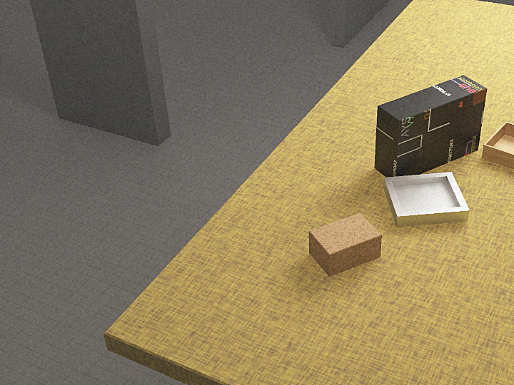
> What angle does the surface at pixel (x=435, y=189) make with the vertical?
90°
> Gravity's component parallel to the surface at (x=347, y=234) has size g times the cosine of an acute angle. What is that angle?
90°
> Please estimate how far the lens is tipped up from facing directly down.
53°
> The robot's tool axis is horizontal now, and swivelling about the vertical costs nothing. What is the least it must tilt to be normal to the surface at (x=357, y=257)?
0°
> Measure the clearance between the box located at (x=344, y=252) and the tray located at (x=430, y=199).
4.8 cm
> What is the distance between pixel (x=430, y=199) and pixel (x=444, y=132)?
10.0 cm
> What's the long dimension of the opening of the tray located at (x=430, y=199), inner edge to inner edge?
7.3 cm
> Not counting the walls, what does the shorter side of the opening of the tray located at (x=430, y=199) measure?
6.5 cm
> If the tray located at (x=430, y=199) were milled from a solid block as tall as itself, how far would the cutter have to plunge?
0.9 cm
